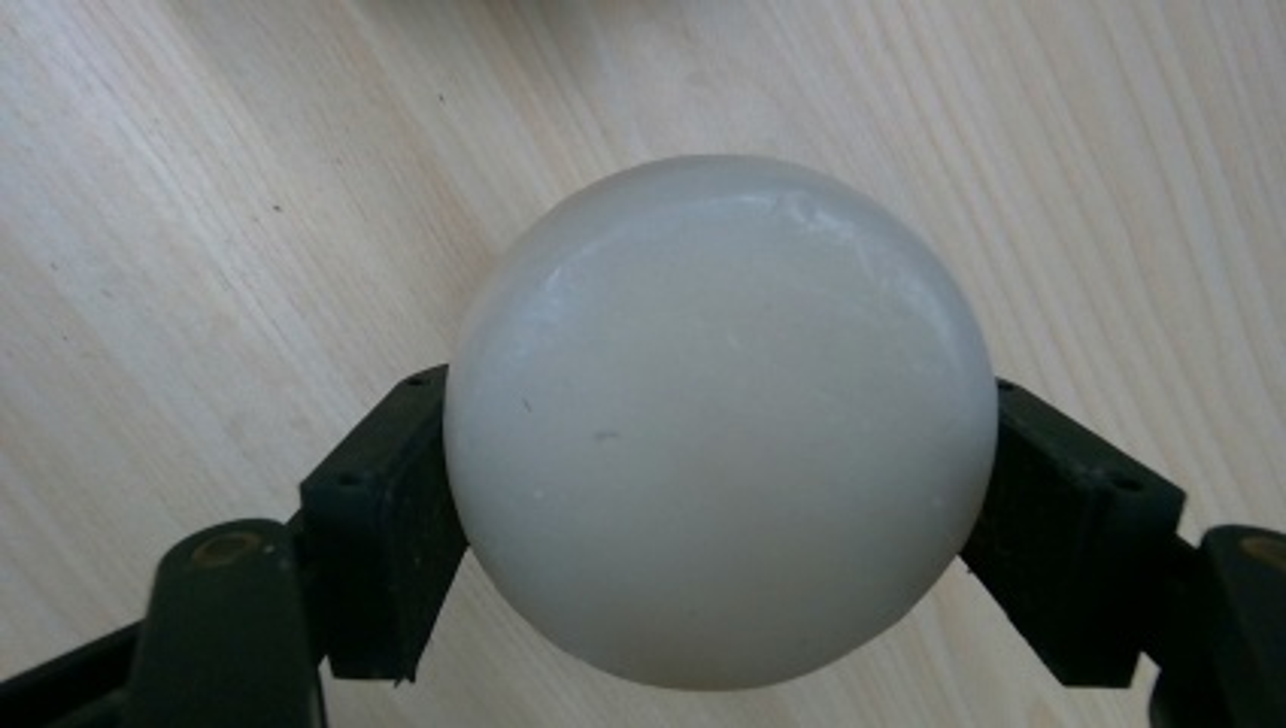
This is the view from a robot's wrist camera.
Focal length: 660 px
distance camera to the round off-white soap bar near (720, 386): 7.1 centimeters.
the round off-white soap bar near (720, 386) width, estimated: 6.5 centimeters.
